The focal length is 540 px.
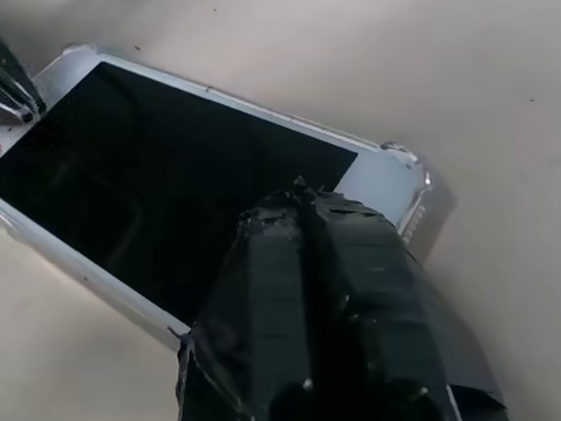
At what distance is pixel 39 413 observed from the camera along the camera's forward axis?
10.0 centimetres

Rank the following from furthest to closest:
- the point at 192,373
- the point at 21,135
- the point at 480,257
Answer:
the point at 21,135, the point at 480,257, the point at 192,373

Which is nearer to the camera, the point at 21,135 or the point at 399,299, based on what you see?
the point at 399,299

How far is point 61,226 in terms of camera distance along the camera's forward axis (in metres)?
0.12

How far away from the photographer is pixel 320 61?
0.14 meters

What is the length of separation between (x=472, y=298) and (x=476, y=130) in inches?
1.52

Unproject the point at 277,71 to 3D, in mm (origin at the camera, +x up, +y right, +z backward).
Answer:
(36, -1, -138)

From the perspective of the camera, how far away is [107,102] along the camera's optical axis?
14.0 centimetres

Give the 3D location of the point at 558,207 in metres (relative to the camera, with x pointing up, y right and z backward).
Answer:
(0.001, 0.053, -0.106)

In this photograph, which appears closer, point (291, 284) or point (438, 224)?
point (291, 284)

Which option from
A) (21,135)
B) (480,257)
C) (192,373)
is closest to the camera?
(192,373)

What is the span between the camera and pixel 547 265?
10.0 centimetres

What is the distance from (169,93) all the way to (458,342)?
10.2cm

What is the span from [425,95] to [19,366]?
0.343 feet

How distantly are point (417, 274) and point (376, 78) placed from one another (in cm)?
7.2

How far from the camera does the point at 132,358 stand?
0.334 feet

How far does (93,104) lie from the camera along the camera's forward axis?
5.52 inches

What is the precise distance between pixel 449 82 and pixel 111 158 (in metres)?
0.08

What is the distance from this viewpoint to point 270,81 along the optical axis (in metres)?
0.14

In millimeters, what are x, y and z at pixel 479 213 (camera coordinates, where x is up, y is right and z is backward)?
(0, 38, -108)

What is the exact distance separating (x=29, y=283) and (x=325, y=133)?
7.4 cm

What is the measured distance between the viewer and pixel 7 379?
10.6cm
